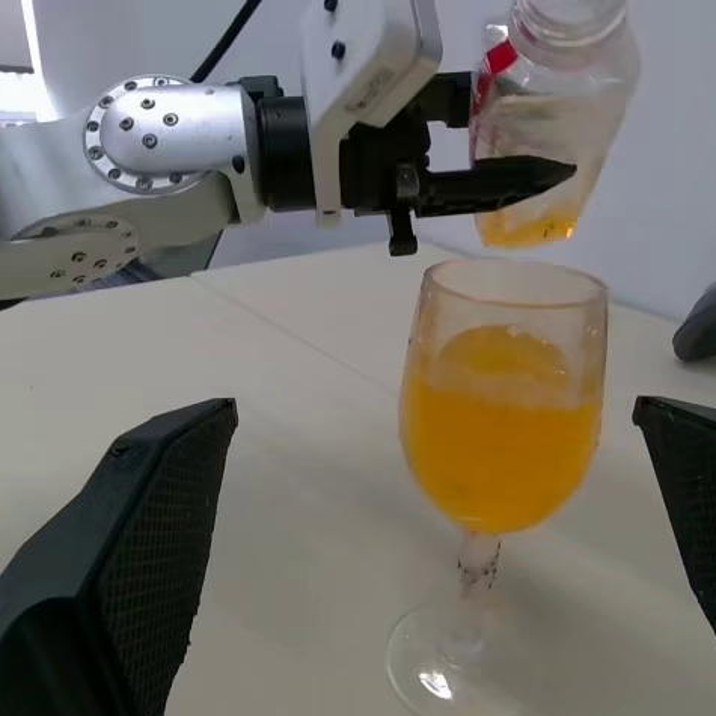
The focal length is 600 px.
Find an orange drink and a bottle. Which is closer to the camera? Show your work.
Orange drink: at (504, 437), depth ≈ 17.7 cm
Bottle: at (558, 106), depth ≈ 22.6 cm
Comparison: 17.7 < 22.6
Answer: orange drink
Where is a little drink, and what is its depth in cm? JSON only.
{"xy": [528, 229], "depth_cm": 28.4}
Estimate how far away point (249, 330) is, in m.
0.584
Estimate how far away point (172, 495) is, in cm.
7.4
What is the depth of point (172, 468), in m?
0.075
